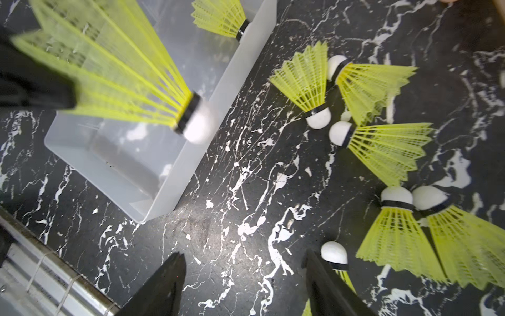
Quick check: fingertips to the translucent frosted storage box at pixel (135,159), along the approach axis, how far? Answer: 17.1 cm
Starting from the current fingertip position, how should the arm move in the gripper frame to reach the shuttlecock at pixel (386,147)? Answer: right: 13.4 cm, up: 2.3 cm, forward: 9.4 cm
How far to the side of the end effector does the translucent frosted storage box at pixel (135,159) lie? Answer: left: 16.4 cm
